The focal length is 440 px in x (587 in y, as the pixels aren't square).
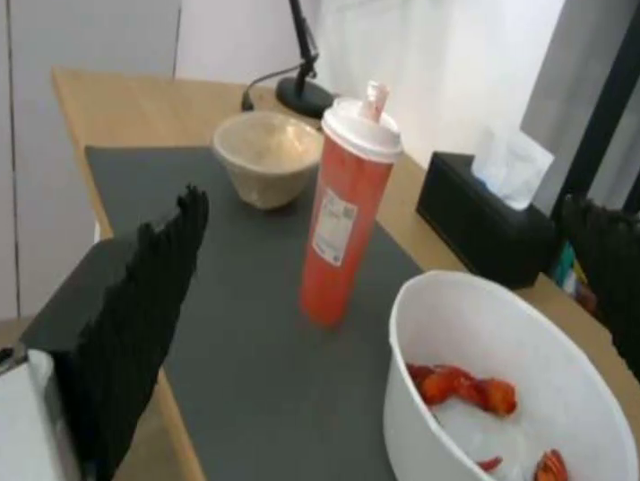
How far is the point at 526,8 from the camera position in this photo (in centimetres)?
78.2

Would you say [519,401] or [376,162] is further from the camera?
[519,401]

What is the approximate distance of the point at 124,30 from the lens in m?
1.23

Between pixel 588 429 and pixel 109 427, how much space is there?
1.542 feet

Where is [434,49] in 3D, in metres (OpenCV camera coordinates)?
(0.261, -0.327, 0.959)

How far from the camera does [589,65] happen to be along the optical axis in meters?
0.85

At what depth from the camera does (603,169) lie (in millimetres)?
1051

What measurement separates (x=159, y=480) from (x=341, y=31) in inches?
39.91

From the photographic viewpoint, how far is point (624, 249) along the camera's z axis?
9.2cm

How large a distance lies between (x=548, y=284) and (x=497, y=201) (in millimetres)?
181

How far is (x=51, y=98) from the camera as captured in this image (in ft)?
3.99

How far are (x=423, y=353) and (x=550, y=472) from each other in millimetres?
153

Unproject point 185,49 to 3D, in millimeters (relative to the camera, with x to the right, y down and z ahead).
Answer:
(-405, -435, 1327)

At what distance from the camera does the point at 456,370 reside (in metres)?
0.50

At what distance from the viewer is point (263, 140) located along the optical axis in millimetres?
727

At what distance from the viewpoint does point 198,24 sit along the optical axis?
1.30m

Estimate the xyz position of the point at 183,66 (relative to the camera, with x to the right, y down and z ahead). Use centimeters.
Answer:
(-41.8, -40.1, 134.7)

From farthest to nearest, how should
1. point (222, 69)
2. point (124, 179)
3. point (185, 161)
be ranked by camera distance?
1. point (222, 69)
2. point (185, 161)
3. point (124, 179)

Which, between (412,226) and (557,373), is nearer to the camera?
(557,373)

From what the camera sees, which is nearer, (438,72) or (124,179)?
(124,179)

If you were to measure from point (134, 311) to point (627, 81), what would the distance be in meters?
0.94

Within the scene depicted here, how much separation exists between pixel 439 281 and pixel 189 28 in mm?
1098

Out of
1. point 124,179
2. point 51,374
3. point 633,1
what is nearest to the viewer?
point 51,374
